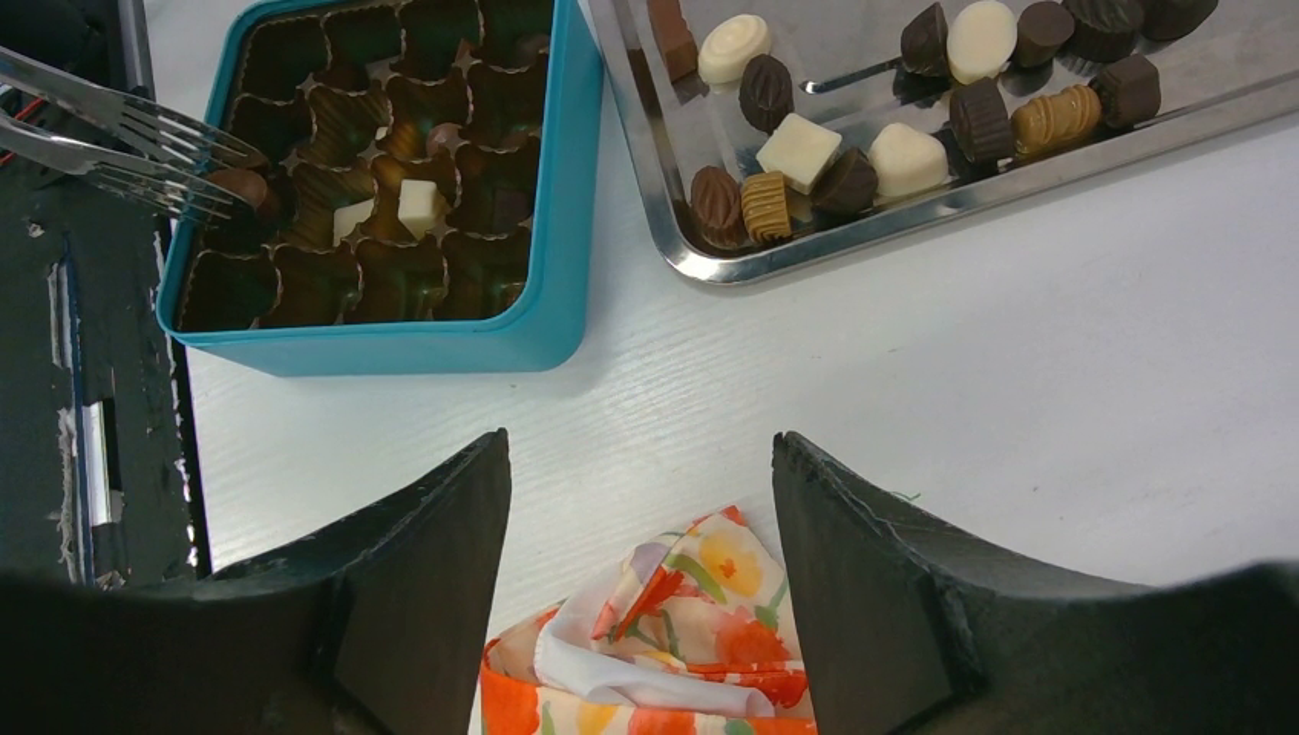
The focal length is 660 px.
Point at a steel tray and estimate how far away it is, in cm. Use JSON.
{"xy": [1229, 69], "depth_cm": 27.2}
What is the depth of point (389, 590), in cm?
7.9
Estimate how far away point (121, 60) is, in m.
0.43
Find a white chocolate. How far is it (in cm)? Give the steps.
Pixel: (981, 37)
Edges: (948, 42), (1016, 42)
Apparent span = 1016 - 948 = 68 px
Real span ~ 2.8 cm
Distance from the camera = focal length * real span / apparent span = 660 * 2.8 / 68 = 27.2 cm
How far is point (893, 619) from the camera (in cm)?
7.6
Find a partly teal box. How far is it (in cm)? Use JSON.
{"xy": [526, 340], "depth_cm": 27.1}
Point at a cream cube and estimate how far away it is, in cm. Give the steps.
Pixel: (800, 149)
Edges: (772, 133), (826, 168)
Apparent span = sqrt((826 - 772)**2 + (168 - 133)**2) = 64 px
Real span ~ 2.9 cm
Distance from the camera = focal length * real span / apparent span = 660 * 2.9 / 64 = 29.9 cm
